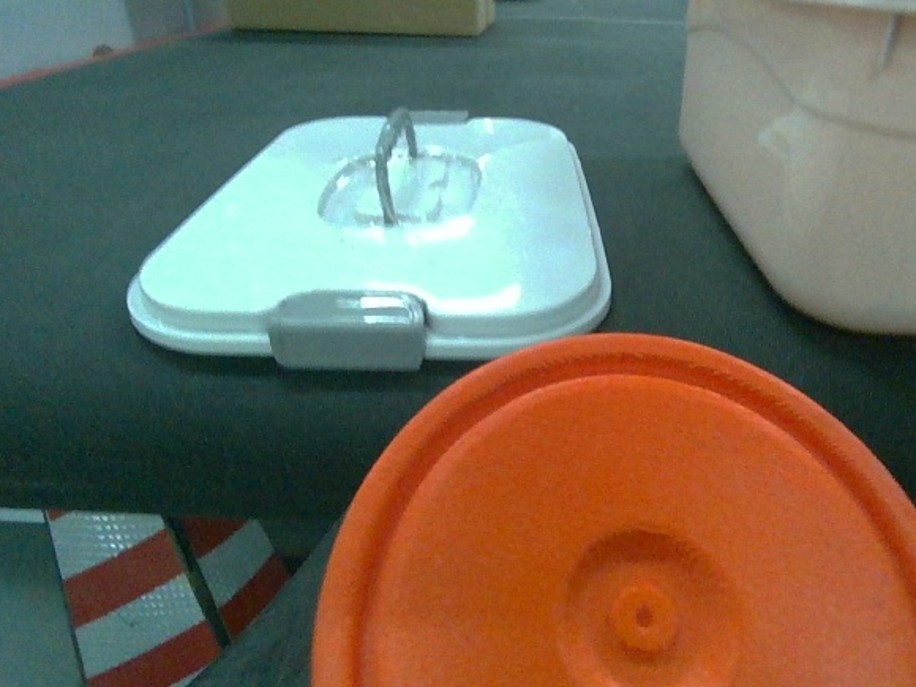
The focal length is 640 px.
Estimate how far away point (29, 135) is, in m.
0.582
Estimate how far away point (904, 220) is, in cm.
24.9
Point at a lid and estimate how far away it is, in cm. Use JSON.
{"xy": [651, 564], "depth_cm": 7.3}
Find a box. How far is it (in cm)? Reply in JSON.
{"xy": [844, 87], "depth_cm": 23.6}
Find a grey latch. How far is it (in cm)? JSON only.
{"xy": [318, 330], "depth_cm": 28.1}
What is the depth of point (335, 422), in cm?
26.6
